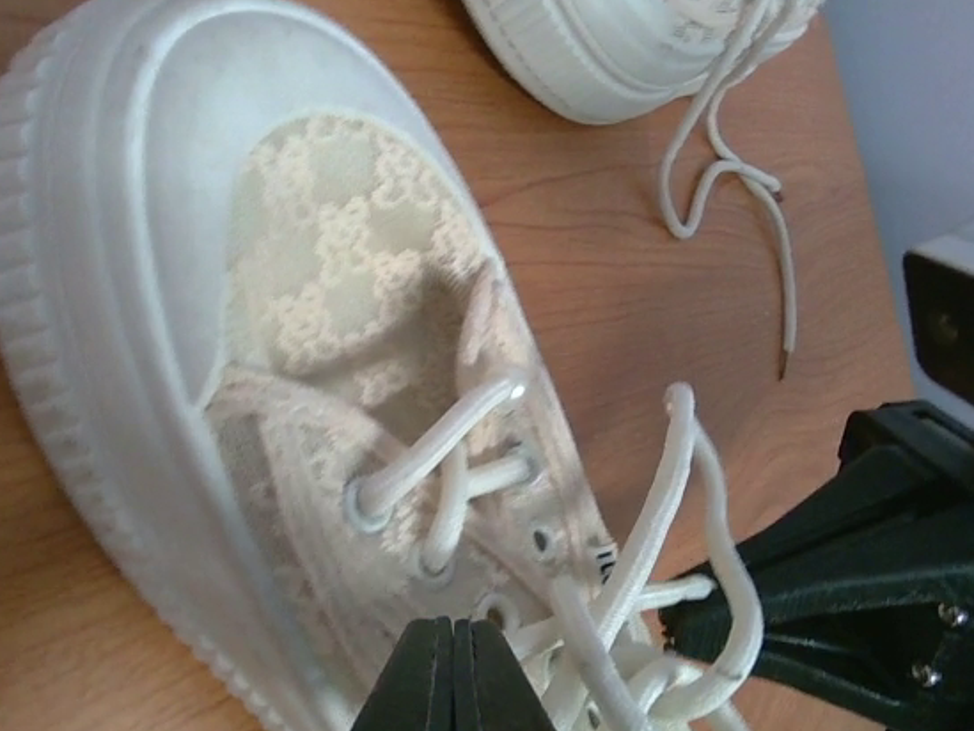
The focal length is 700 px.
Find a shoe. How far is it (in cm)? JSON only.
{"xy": [249, 174], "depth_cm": 10.3}
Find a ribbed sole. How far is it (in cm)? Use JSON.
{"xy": [4, 197], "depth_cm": 10.3}
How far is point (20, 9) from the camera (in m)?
0.13
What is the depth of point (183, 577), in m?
0.11
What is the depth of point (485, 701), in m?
0.07
